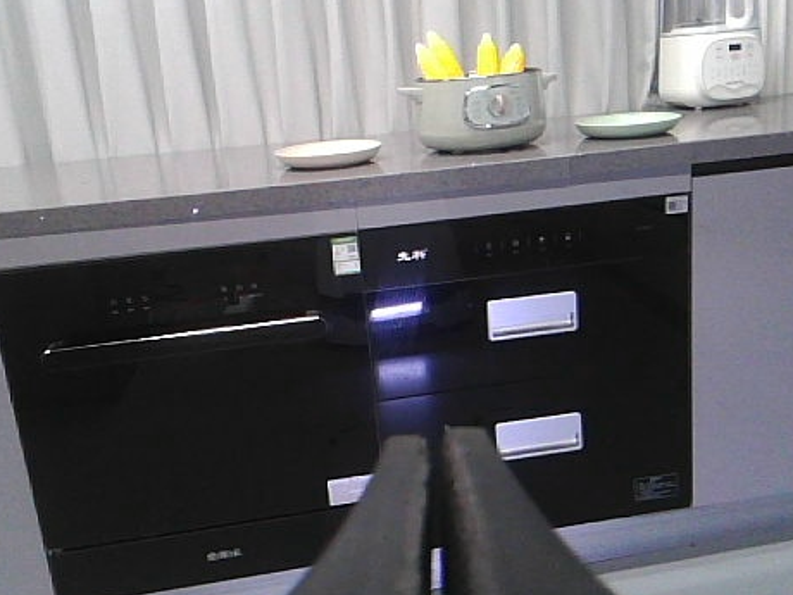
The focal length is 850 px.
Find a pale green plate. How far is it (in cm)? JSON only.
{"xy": [628, 125], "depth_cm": 152.9}
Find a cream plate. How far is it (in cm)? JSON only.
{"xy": [328, 152], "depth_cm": 161.1}
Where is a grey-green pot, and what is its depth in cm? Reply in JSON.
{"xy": [481, 111], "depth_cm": 147.6}
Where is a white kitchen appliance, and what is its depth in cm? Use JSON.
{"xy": [711, 25], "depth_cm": 190.9}
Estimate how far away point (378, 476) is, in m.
0.099
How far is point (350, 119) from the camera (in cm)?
197.7
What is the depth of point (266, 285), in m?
1.420
